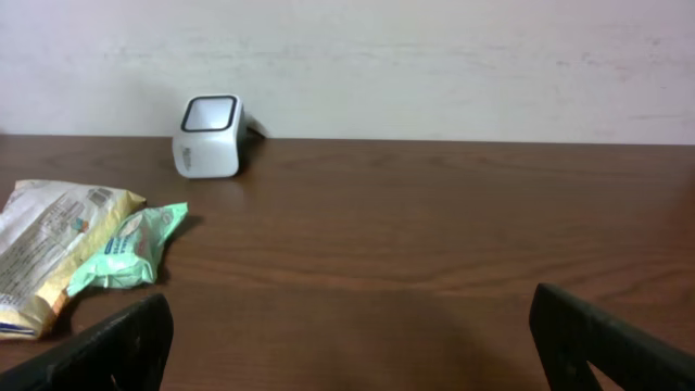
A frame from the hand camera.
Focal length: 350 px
Suppose a person claims the white barcode scanner is closer to the lens than the green packet at pixel (122, 265). Is that person wrong or right?
1. wrong
2. right
1.
Scanning the photo from top to bottom, which of the white barcode scanner or the green packet at pixel (122, 265) would you reach first?
1. the white barcode scanner
2. the green packet
1.
If the robot must leave behind whichever item appears nearer the top of the photo, which of the white barcode scanner or the green packet at pixel (122, 265) does it take?
1. the white barcode scanner
2. the green packet
2.
Between saying the green packet at pixel (122, 265) is on the photo's right and saying it is on the photo's left, which is accurate, the second or the first?
1. the first
2. the second
2.
If both were the same real size, which would look smaller in the photo: the green packet at pixel (122, 265) or the white barcode scanner?
1. the green packet
2. the white barcode scanner
2.
